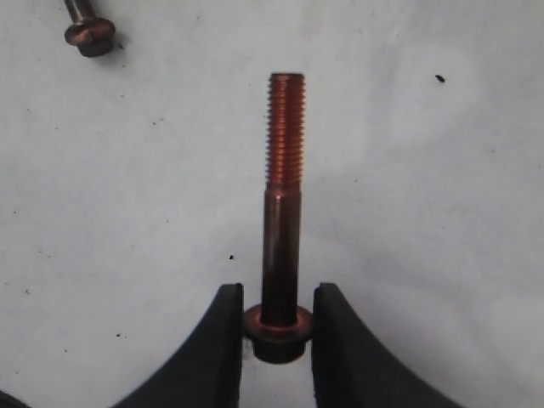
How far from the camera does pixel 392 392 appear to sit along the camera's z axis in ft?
0.223

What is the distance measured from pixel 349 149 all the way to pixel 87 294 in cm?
14.4

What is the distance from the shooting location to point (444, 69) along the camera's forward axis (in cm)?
17.8

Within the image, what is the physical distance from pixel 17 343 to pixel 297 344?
0.180 meters

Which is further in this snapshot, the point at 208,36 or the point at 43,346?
the point at 43,346

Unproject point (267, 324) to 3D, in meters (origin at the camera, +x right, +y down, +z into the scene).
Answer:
(-0.003, 0.034, 0.101)

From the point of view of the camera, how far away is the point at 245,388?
91mm

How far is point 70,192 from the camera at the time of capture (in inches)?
7.69

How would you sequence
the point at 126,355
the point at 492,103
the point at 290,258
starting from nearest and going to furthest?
the point at 290,258 < the point at 492,103 < the point at 126,355

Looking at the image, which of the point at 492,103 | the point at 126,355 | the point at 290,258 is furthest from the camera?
the point at 126,355

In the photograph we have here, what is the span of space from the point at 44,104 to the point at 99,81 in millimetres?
28

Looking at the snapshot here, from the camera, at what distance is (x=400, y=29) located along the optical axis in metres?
0.177

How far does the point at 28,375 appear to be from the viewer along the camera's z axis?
0.211m

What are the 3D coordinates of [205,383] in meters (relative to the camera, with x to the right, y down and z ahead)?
(-0.012, 0.033, 0.070)

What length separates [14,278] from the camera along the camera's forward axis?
0.203 metres

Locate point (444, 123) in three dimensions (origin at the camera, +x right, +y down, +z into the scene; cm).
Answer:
(7.3, -2.7, 18.2)

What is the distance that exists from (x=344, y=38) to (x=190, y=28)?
6.7cm

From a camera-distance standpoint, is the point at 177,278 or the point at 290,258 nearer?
the point at 290,258

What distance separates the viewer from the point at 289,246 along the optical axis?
0.098 metres

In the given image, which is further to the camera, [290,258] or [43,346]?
[43,346]

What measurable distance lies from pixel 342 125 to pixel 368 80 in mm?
22

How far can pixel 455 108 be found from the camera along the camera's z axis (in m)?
0.181
